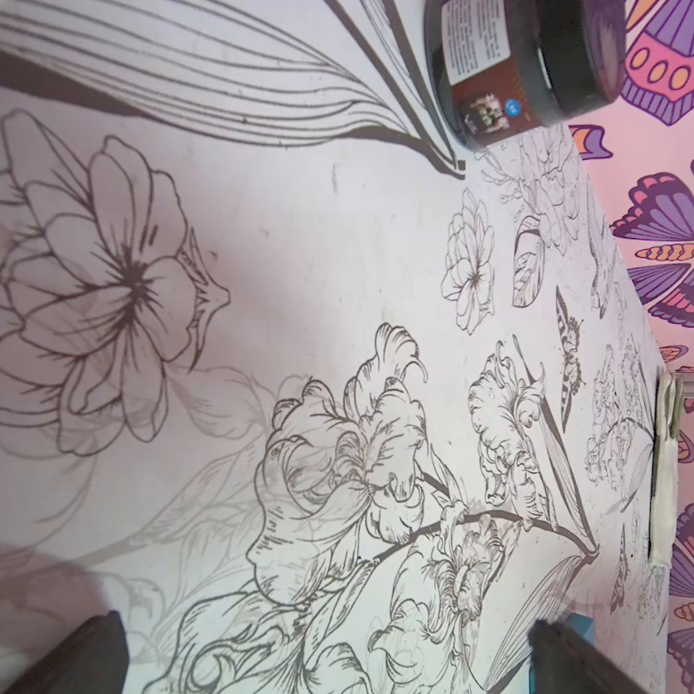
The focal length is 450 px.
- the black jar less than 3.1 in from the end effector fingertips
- nope
